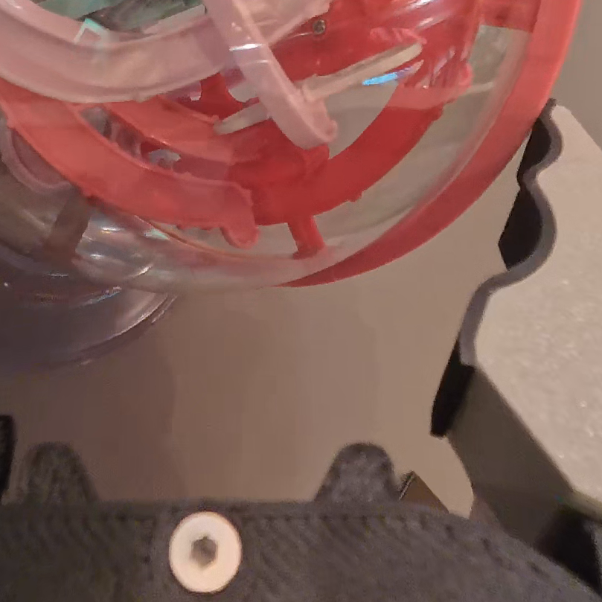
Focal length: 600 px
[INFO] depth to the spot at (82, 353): 19.0 centimetres
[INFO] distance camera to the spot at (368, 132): 10.8 centimetres
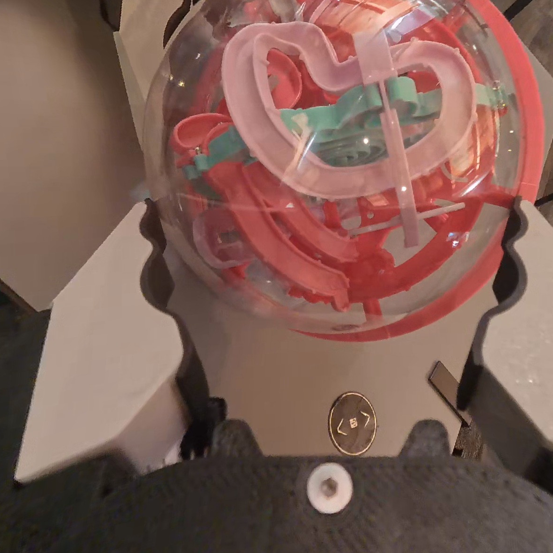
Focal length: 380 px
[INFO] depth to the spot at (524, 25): 240.4 centimetres
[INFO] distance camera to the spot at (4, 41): 22.1 centimetres
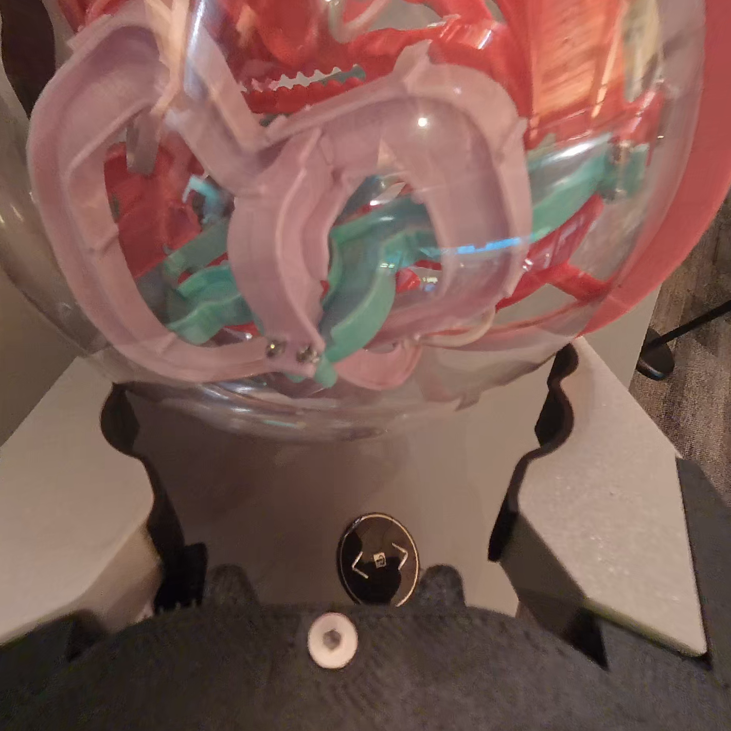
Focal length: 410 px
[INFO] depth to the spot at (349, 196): 6.3 centimetres
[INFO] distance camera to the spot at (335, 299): 6.9 centimetres
